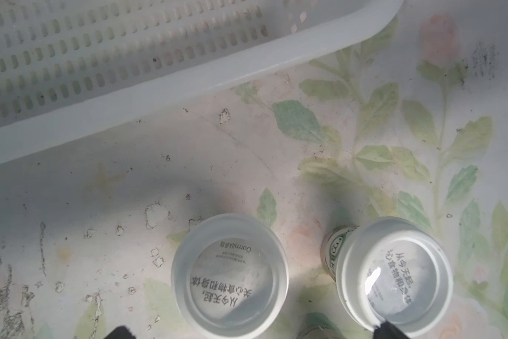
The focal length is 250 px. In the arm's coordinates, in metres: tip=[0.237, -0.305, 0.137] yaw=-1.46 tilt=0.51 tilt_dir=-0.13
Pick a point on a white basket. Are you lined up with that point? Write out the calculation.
White basket: at (66, 50)
Spot straight below the gripper: (241, 276)
Error right in the image ≈ -0.135 m
Error up in the image ≈ 0.154 m
Image right, in the arm's axes = (cos(yaw), sin(yaw)) = (cos(-1.46), sin(-1.46)) = (0.111, -0.994)
Image up, in the arm's axes = (-sin(yaw), cos(yaw)) = (0.994, 0.111)
Move = error right × image right + error up × image up = -0.135 × (0.111, -0.994) + 0.154 × (0.994, 0.111) = (0.138, 0.151) m
New position = tip + move = (0.237, -0.305) + (0.138, 0.151) = (0.375, -0.154) m
Distance to move = √(0.138² + 0.151²) = 0.205 m
Lined up (within 0.02 m)? 0.205 ≥ 0.02, so no
